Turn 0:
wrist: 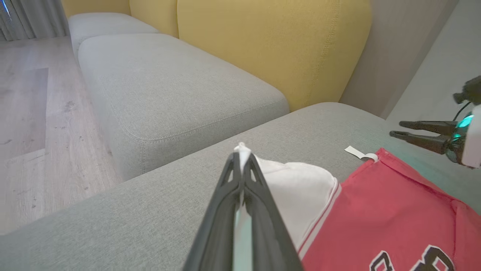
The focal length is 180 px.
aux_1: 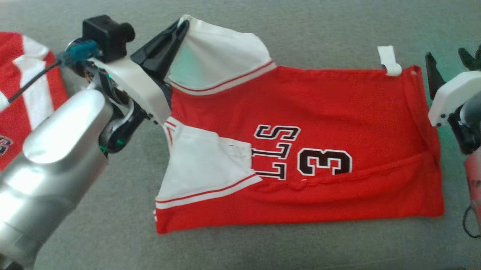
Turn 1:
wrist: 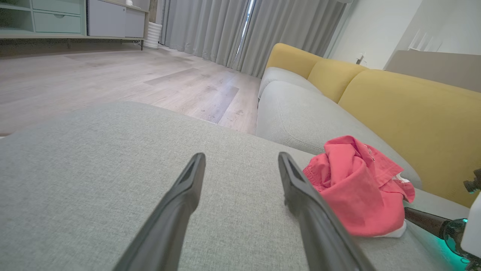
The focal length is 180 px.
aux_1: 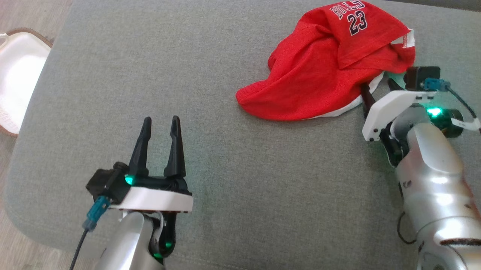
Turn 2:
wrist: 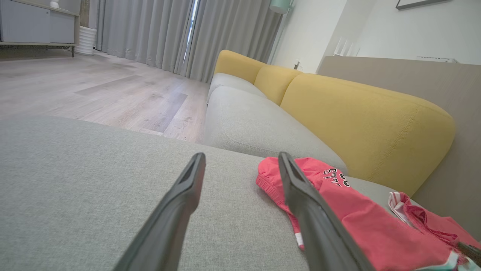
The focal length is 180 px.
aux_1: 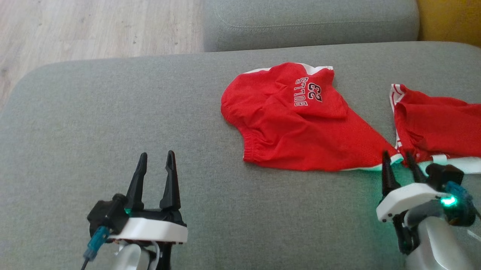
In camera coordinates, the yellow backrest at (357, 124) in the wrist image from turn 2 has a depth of 82.2 cm.
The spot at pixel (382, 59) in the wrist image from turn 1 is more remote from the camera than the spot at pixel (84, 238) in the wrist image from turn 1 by 149.1 cm.
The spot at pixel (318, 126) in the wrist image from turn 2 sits 107.7 cm from the camera.
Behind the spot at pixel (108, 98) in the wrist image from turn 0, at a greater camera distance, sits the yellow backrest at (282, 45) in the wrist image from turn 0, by 15.6 cm.
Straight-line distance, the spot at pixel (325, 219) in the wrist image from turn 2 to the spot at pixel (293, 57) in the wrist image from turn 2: 268.8 cm.
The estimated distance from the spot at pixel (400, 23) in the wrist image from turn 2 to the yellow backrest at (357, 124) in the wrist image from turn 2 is 124.8 cm.
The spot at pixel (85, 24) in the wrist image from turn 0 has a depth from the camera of 123.8 cm.
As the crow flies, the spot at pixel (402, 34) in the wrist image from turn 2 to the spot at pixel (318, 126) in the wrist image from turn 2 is 110.1 cm.
